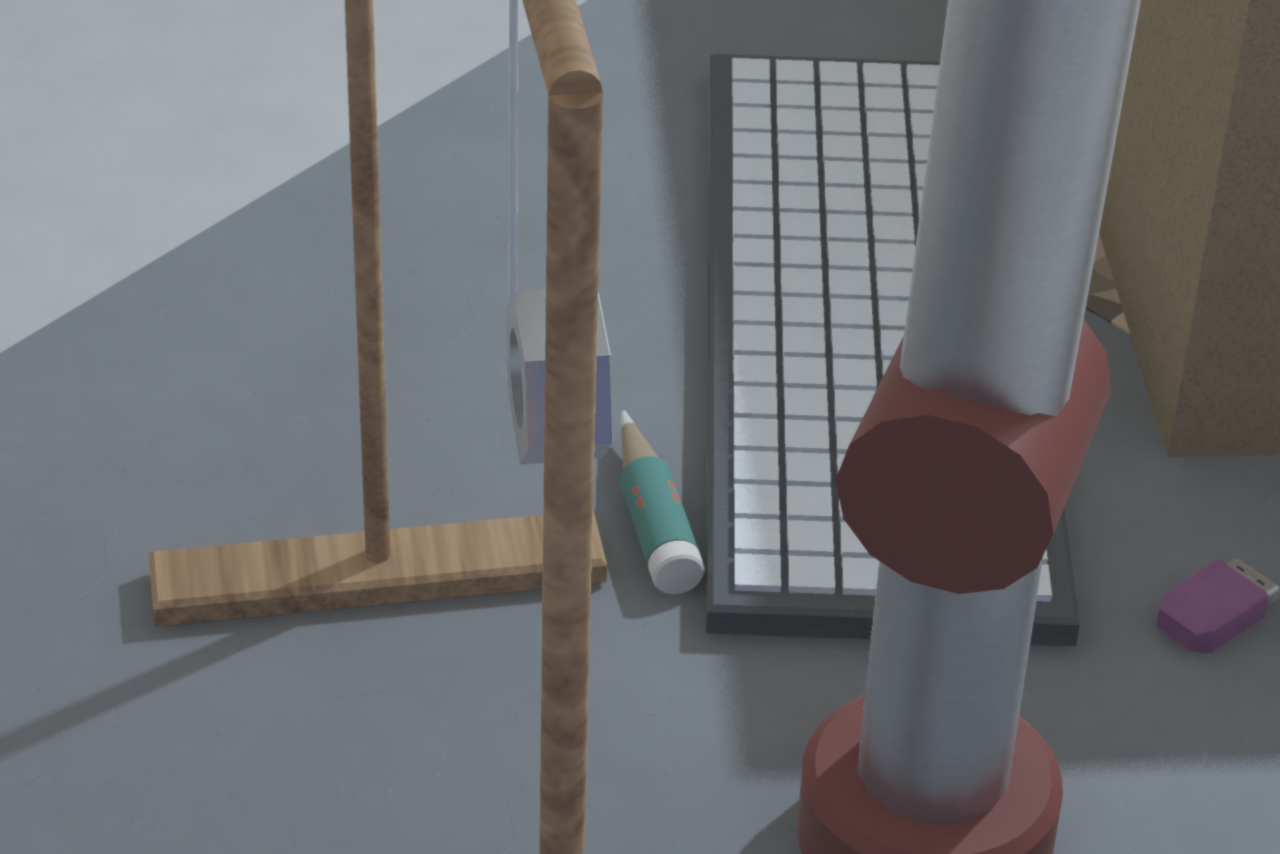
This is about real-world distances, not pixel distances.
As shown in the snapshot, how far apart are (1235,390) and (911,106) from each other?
0.23 m

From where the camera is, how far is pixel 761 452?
1133 millimetres

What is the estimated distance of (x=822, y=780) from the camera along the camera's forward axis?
980 millimetres

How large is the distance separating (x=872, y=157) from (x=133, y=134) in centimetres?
119.6

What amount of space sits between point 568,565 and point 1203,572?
579mm

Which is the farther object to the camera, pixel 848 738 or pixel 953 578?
pixel 848 738

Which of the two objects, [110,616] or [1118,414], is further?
[1118,414]

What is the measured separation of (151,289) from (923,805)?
42.4 cm

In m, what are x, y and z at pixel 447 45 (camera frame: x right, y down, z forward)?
(-0.155, -0.307, 2.480)

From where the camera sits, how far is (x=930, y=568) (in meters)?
0.89

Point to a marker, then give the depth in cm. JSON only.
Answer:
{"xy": [658, 514], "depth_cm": 110.2}

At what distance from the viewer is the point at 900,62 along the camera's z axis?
4.414ft

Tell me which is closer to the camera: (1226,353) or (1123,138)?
(1226,353)

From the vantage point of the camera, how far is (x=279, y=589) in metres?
1.08

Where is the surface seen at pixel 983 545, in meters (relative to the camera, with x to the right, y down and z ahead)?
(0.098, 0.034, 0.876)

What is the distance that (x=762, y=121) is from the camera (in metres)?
1.30

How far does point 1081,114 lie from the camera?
79.8 centimetres

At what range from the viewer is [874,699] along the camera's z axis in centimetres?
95.4
